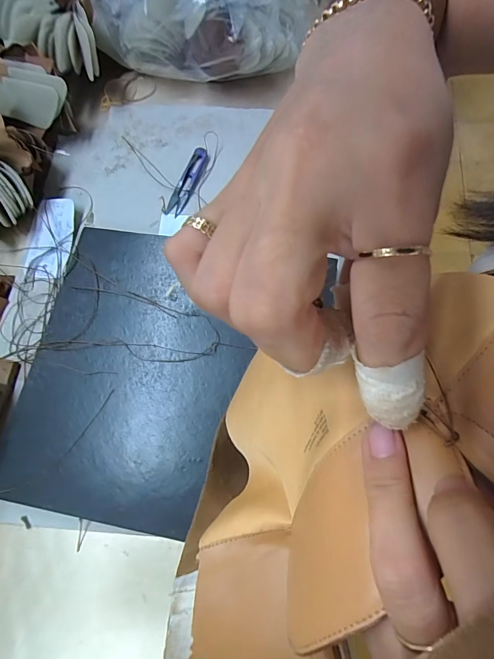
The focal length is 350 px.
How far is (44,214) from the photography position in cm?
45.9

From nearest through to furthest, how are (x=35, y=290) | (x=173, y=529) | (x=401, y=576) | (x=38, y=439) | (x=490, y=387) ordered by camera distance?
1. (x=401, y=576)
2. (x=490, y=387)
3. (x=173, y=529)
4. (x=38, y=439)
5. (x=35, y=290)

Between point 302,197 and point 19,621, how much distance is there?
0.458 metres

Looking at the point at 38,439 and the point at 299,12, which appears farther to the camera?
the point at 299,12

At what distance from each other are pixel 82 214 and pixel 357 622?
1.614 ft

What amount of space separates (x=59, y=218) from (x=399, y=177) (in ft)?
1.540

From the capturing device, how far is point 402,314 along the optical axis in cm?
8.5

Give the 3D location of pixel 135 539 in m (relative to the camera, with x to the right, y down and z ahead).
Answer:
(-0.107, 0.205, 0.356)

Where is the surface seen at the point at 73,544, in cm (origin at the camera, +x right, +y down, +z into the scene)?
(-16.7, 20.9, 35.9)

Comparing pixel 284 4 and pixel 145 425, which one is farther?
pixel 284 4

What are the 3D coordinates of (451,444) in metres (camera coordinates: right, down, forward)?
(0.073, 0.041, 0.121)

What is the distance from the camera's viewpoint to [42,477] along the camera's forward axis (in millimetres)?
353

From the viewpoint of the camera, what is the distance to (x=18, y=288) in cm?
43.6

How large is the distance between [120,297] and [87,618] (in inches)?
12.23

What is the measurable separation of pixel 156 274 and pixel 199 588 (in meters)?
0.306

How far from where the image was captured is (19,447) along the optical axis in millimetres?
362

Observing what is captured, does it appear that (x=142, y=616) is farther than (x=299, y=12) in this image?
No

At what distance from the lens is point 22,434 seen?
366 mm

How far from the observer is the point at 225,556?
0.185 meters

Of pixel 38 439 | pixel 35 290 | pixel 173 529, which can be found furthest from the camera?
pixel 35 290

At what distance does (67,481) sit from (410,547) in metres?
0.345

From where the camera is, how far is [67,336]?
393 mm

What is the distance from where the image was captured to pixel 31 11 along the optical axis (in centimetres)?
43.5
